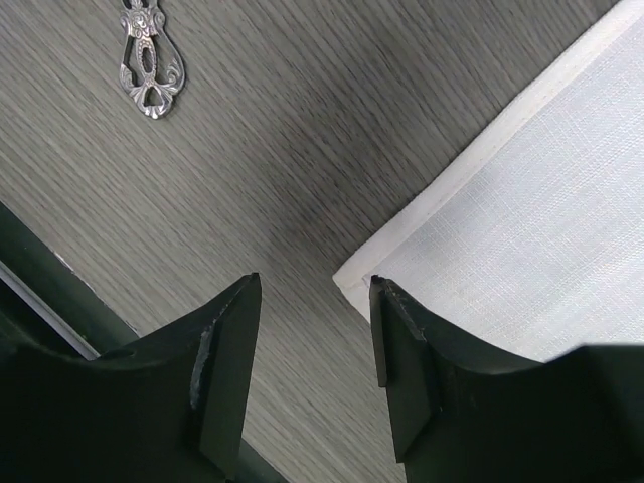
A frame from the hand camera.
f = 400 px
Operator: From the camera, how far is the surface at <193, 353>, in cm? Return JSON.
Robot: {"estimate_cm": 7.7}
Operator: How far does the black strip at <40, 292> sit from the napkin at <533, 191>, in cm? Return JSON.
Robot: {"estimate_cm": 22.5}
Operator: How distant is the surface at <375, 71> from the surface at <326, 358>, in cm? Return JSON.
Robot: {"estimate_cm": 12.3}
